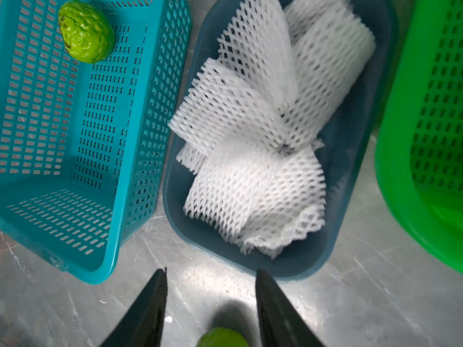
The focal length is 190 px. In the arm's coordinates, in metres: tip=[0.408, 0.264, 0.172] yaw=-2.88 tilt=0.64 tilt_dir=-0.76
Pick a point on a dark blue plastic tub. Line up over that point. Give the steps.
Dark blue plastic tub: pixel (345, 162)
Going straight down, the gripper lands at: (247, 230)
Error right in the image ≈ 0.085 m
Error up in the image ≈ 0.062 m
Image right, in the arm's axes = (cos(yaw), sin(yaw)) = (cos(-2.88), sin(-2.88)) = (-0.966, -0.259)
Image up, in the arm's axes = (-sin(yaw), cos(yaw)) = (0.259, -0.966)
Move = error right × image right + error up × image up = 0.085 × (-0.966, -0.259) + 0.062 × (0.259, -0.966) = (-0.066, -0.082) m
Target = tip + move = (0.408, 0.264) + (-0.066, -0.082) = (0.342, 0.182) m
Distance to move = √((-0.066)² + (-0.082)²) = 0.105 m
Lined up to begin with (within 0.02 m)? 0.105 ≥ 0.02, so no
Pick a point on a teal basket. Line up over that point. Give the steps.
Teal basket: pixel (75, 130)
Going straight down, the gripper lands at: (247, 230)
Error right in the image ≈ -0.314 m
Error up in the image ≈ 0.135 m
Image right, in the arm's axes = (cos(yaw), sin(yaw)) = (cos(-2.88), sin(-2.88)) = (-0.966, -0.259)
Image up, in the arm's axes = (-sin(yaw), cos(yaw)) = (0.259, -0.966)
Move = error right × image right + error up × image up = -0.314 × (-0.966, -0.259) + 0.135 × (0.259, -0.966) = (0.338, -0.049) m
Target = tip + move = (0.408, 0.264) + (0.338, -0.049) = (0.746, 0.215) m
Distance to move = √(0.338² + (-0.049)²) = 0.342 m
Lined up to begin with (within 0.02 m)? 0.342 ≥ 0.02, so no
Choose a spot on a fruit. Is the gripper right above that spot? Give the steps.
Fruit: pixel (85, 27)
Going straight down, the gripper lands at: (247, 230)
Error right in the image ≈ -0.219 m
Error up in the image ≈ 0.250 m
Image right, in the arm's axes = (cos(yaw), sin(yaw)) = (cos(-2.88), sin(-2.88)) = (-0.966, -0.259)
Image up, in the arm's axes = (-sin(yaw), cos(yaw)) = (0.259, -0.966)
Move = error right × image right + error up × image up = -0.219 × (-0.966, -0.259) + 0.250 × (0.259, -0.966) = (0.276, -0.185) m
Target = tip + move = (0.408, 0.264) + (0.276, -0.185) = (0.684, 0.079) m
Distance to move = √(0.276² + (-0.185)²) = 0.332 m
Lined up (within 0.02 m)? 0.332 ≥ 0.02, so no
